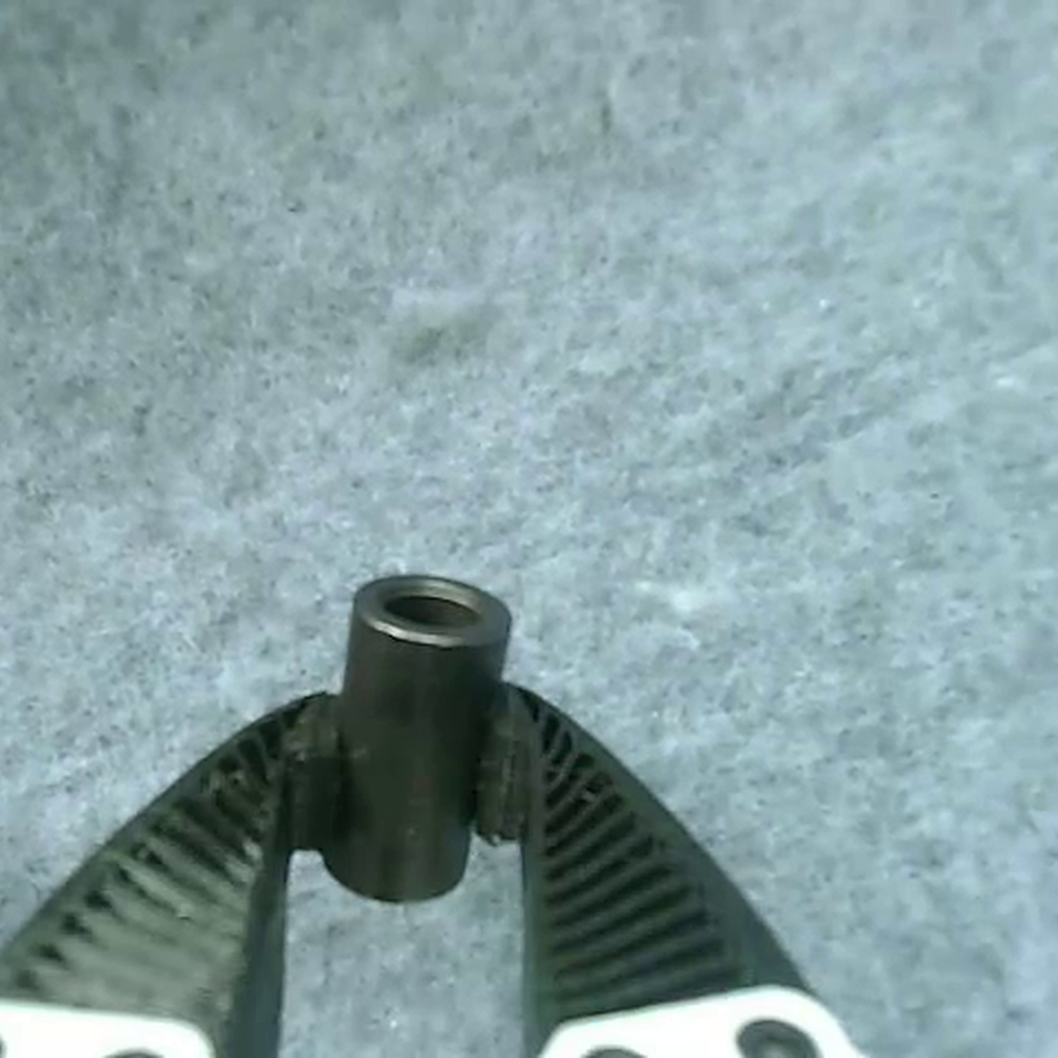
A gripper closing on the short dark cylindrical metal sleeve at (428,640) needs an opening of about 1.7 centimetres.
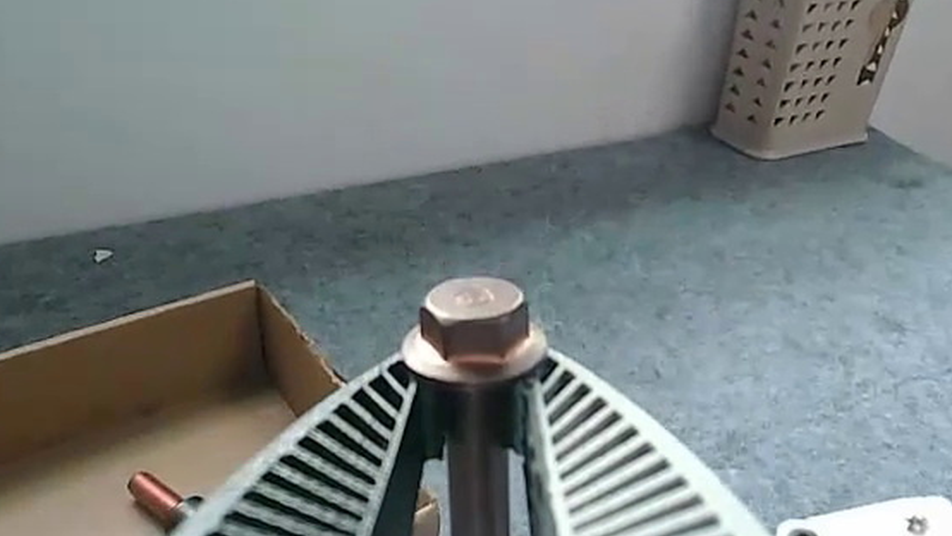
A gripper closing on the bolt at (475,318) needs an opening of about 1.7 centimetres.
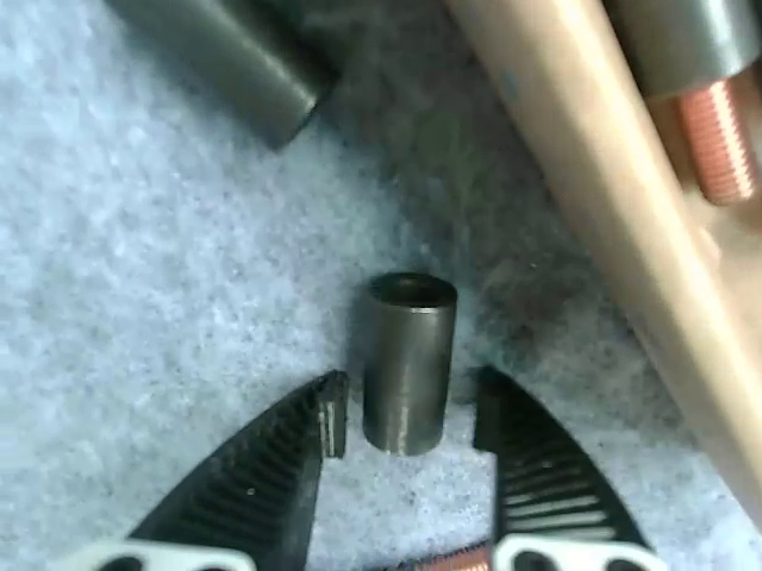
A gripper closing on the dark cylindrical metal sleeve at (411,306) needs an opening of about 1.7 centimetres.
